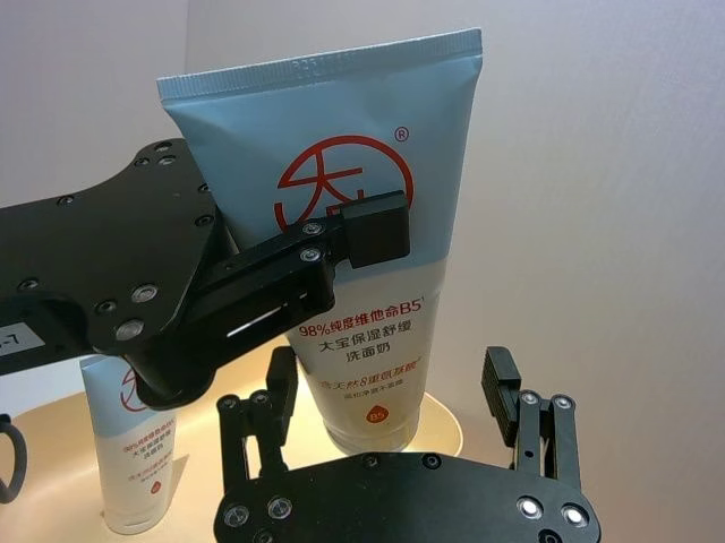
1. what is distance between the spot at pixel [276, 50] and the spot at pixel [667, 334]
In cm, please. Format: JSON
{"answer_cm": 50.9}
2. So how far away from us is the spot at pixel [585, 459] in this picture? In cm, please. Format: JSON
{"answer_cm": 37.3}
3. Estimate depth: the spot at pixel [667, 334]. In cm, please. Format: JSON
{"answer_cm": 31.8}
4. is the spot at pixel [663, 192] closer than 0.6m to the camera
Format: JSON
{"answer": true}
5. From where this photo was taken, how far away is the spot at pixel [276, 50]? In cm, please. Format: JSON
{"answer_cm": 54.5}
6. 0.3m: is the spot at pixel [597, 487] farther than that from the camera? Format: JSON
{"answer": true}
